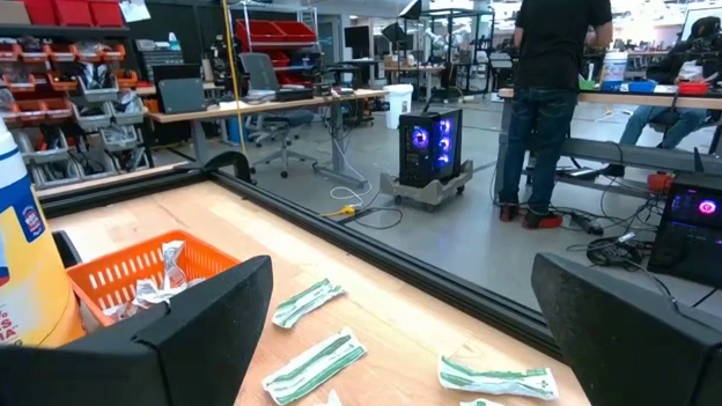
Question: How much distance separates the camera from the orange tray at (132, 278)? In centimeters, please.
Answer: About 37.8 cm

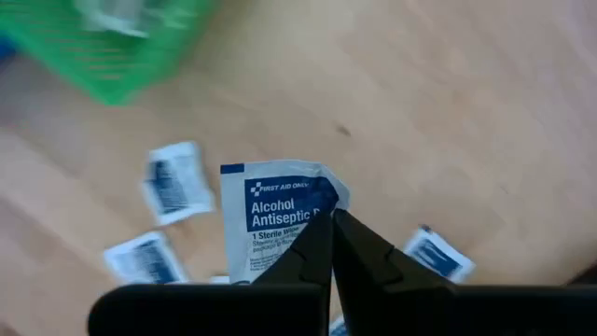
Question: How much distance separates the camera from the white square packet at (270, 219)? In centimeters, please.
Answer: About 10.9 cm

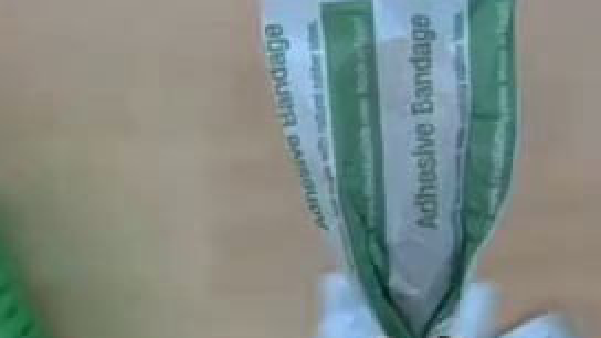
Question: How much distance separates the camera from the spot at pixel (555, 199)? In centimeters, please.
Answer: About 19.9 cm

